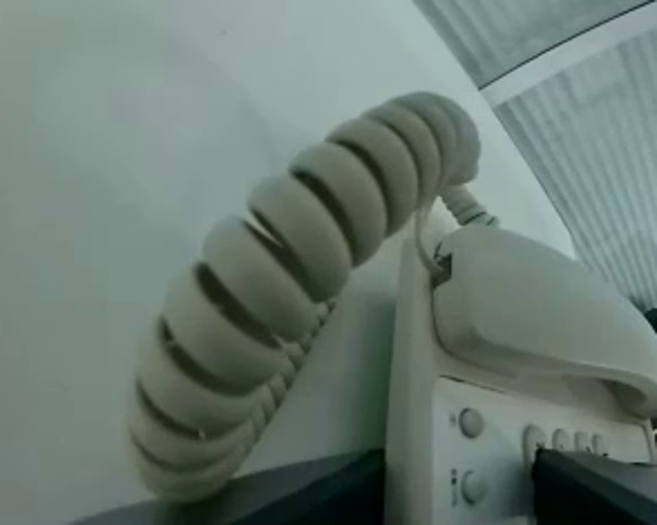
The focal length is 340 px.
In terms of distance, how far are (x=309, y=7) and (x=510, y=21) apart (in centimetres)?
28.5

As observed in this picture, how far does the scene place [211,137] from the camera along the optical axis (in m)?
0.135

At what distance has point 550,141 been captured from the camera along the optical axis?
1.372 ft

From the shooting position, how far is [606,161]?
399mm

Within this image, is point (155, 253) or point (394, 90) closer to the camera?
point (155, 253)

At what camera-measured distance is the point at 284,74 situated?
167mm

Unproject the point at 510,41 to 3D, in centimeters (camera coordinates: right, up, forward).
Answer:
(19.7, 28.4, 33.9)

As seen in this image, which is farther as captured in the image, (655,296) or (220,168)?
(655,296)

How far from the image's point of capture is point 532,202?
1.186 feet

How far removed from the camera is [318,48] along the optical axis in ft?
0.613

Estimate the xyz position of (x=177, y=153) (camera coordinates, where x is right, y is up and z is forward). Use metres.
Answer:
(-0.055, 0.038, 0.125)

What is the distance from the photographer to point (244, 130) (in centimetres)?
14.5

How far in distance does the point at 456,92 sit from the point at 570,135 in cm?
24.3

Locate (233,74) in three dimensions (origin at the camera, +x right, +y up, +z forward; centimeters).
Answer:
(-4.5, 8.0, 14.8)

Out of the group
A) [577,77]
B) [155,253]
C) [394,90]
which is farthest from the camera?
[577,77]

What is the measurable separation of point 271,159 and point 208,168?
0.092 ft

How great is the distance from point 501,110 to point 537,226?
0.186m

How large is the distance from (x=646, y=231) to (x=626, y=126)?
267 mm

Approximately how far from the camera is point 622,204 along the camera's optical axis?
442mm

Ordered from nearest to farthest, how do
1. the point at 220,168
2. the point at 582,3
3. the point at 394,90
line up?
the point at 220,168
the point at 394,90
the point at 582,3

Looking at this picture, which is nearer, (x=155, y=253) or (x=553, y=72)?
(x=155, y=253)

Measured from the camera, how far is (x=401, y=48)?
253 mm

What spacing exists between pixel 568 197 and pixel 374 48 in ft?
1.494
